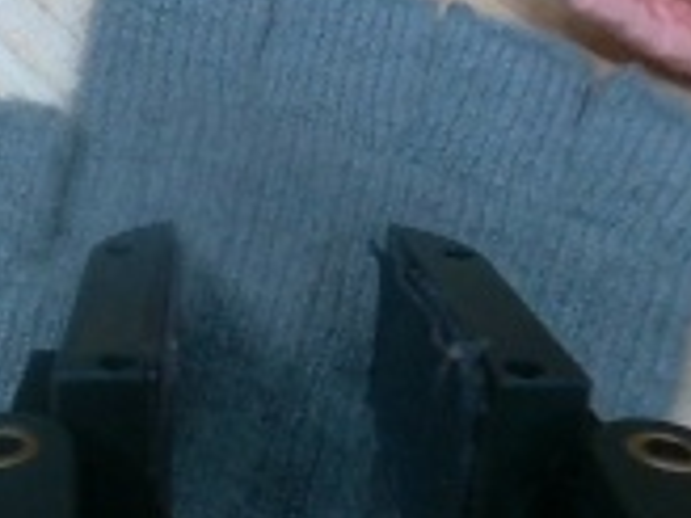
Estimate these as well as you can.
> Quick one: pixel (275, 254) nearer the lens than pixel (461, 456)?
No.
